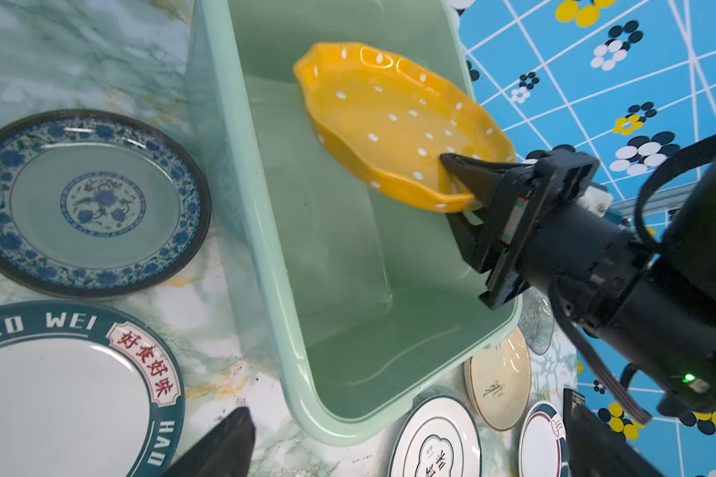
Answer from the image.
What's the approach distance from the fingertips to the small blue-green patterned plate near (83, 195)? Use a full sentence. -> The approach depth from the fingertips to the small blue-green patterned plate near (83, 195) is about 8.0 in.
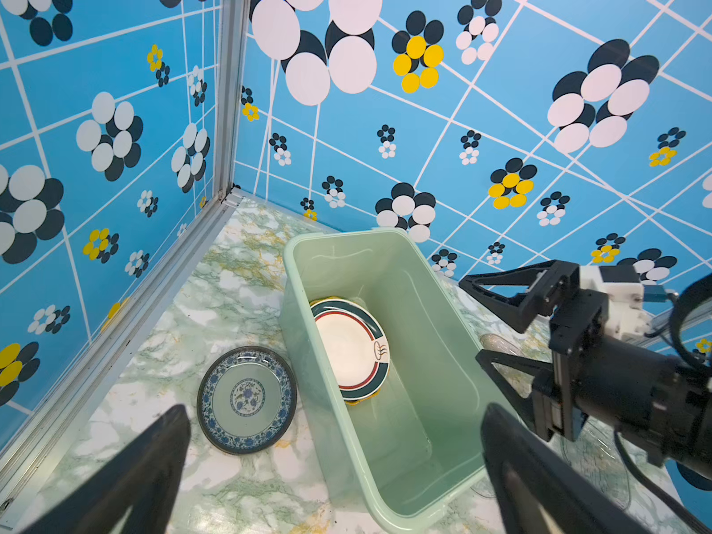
What's the approach distance from the fingertips to the blue patterned plate near (248, 394)? Use a full sentence. -> The approach depth from the fingertips to the blue patterned plate near (248, 394) is about 10.8 in.
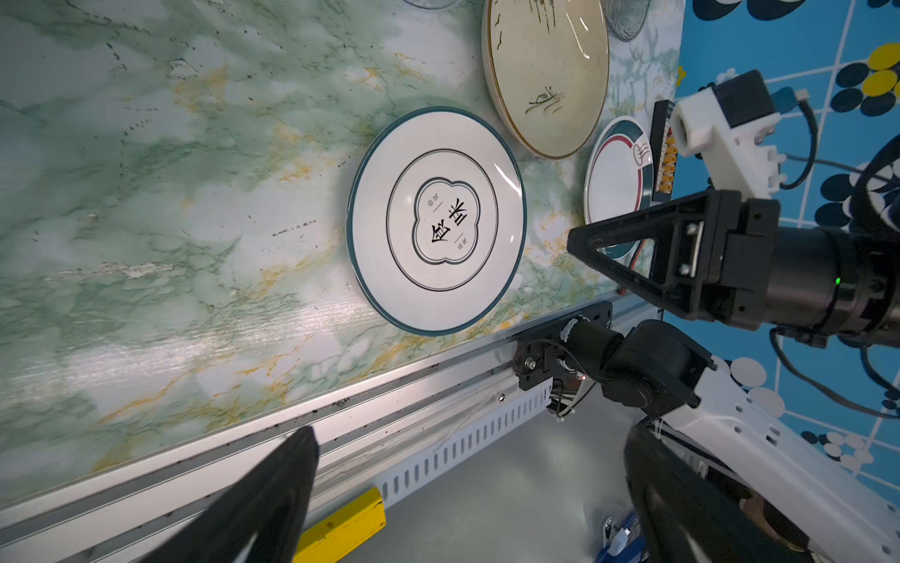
What's the approach distance from the fingertips to the white plate near (436, 209)? Use a full sentence. -> The approach depth from the fingertips to the white plate near (436, 209) is about 8.3 in.
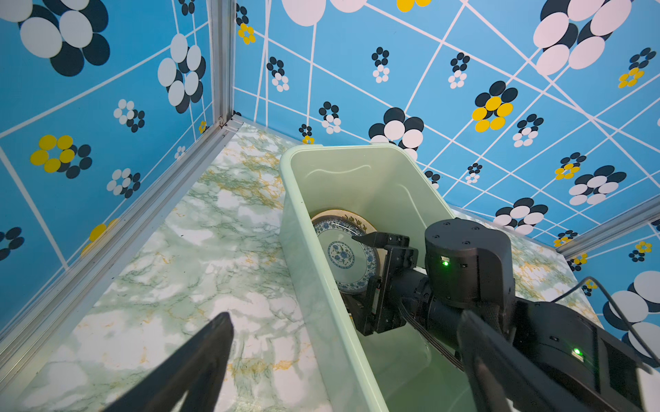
What's the approach distance from the fingertips to the mint-green plastic bin near (319, 169)? Use a full sentence. -> The approach depth from the fingertips to the mint-green plastic bin near (319, 169) is about 12.1 in.
